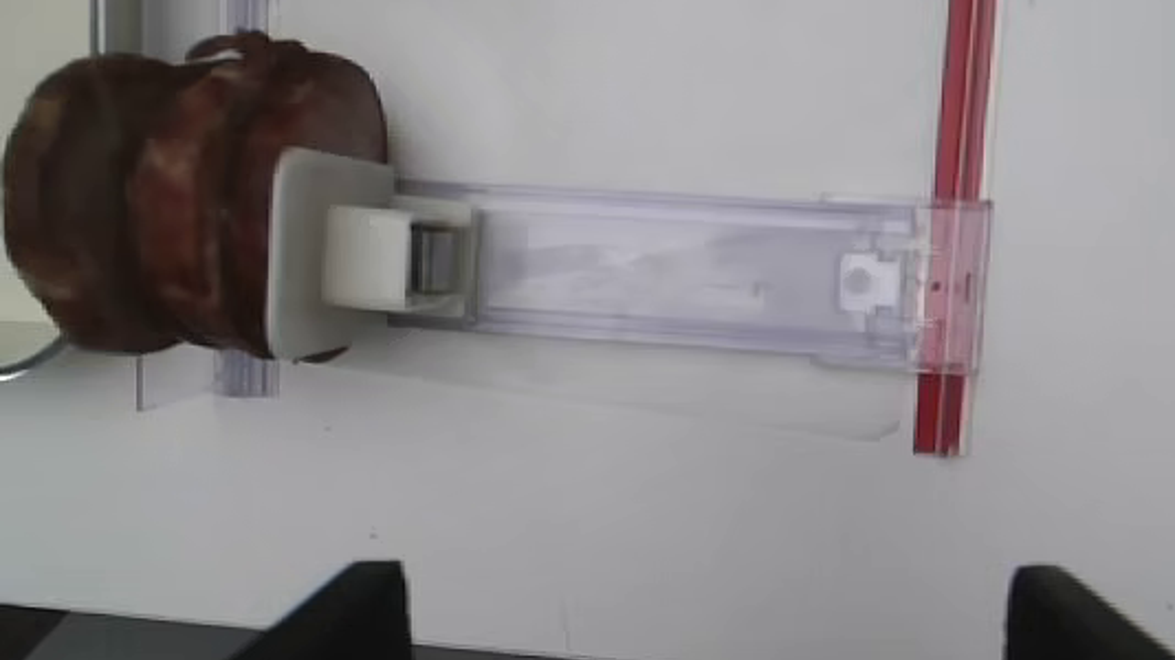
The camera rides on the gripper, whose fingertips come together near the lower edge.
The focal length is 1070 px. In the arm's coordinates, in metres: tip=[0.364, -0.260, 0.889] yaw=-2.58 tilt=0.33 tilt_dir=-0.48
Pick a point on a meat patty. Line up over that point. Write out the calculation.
Meat patty: at (75, 141)
Where the gripper would land: (798, 443)
Gap right in the image ≈ -0.123 m
Gap up in the image ≈ 0.061 m
Image right, in the arm's axes = (cos(yaw), sin(yaw)) = (cos(-2.58), sin(-2.58)) = (-0.846, -0.533)
Image up, in the arm's axes = (-sin(yaw), cos(yaw)) = (0.533, -0.846)
Move = gap right · image right + gap up · image up = -0.123 · (-0.846, -0.533) + 0.061 · (0.533, -0.846) = (0.137, 0.014) m
Goal = tip + move = (0.364, -0.260) + (0.137, 0.014) = (0.501, -0.246) m
Length of the move = √(0.137² + 0.014²) = 0.138 m
Lined up before moving (within 0.02 m)? 0.138 ≥ 0.02, so no
